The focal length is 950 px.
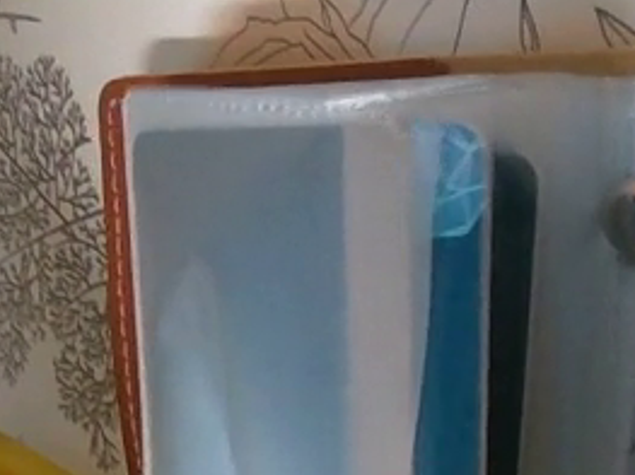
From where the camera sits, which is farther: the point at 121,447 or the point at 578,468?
the point at 121,447

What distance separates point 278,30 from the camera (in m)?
0.123

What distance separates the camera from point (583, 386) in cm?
8.9

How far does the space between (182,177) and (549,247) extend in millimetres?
50

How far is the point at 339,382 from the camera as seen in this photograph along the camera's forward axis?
102mm

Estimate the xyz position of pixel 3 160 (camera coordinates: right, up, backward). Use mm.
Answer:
(-56, 13, -177)

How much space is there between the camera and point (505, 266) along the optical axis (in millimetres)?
92

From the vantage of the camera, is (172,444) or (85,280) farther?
(85,280)

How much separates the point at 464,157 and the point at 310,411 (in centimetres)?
3.5

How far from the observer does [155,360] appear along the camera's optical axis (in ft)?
0.419

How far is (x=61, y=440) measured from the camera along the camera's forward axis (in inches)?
6.66

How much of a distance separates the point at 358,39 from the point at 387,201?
2.6cm

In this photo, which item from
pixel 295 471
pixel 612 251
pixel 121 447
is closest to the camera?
pixel 612 251

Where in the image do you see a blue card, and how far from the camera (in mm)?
(452, 447), 91 mm

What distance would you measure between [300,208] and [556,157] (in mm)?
30

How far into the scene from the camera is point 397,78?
4.25 inches

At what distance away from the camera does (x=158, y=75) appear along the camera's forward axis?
14.0 cm

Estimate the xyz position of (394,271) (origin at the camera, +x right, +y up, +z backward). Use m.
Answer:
(0.008, -0.003, -0.095)
